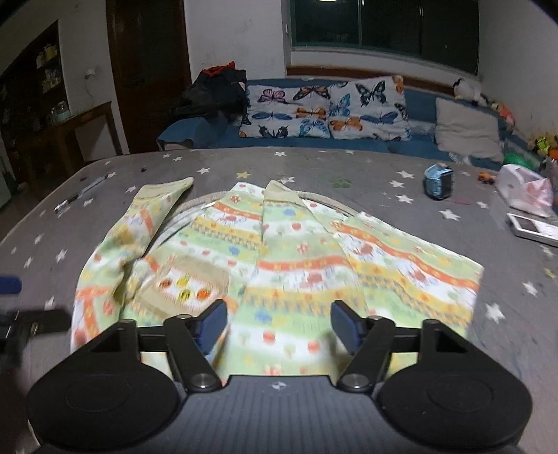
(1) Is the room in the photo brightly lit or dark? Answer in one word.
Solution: Bright
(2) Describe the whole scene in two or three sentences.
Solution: Striped and patterned fabric is spread out on a dark grey surface dotted with small light marks, with black gripper parts at the bottom of the view. Behind it is a blue sofa with patterned cushions and a dark item draped over it. A dark wooden door and a window are at the back of the room.
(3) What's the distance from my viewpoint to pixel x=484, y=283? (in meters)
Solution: 0.207
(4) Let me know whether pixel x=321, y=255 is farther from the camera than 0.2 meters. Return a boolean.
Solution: True
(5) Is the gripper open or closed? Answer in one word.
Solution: Open
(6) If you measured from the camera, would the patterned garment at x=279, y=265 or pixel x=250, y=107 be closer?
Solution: patterned garment at x=279, y=265
